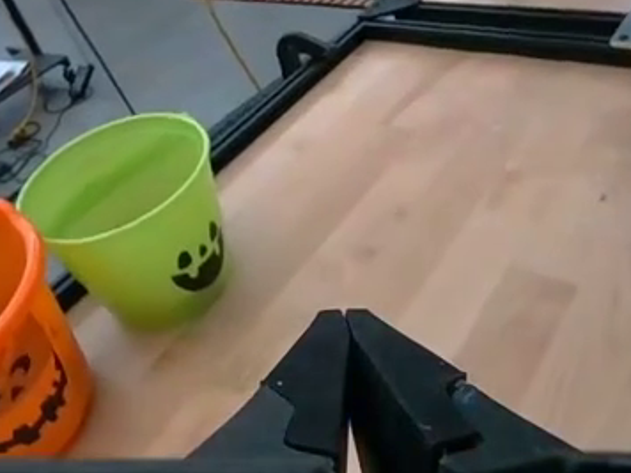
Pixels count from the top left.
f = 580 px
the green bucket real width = 4.7 inches
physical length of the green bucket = 6.7 inches
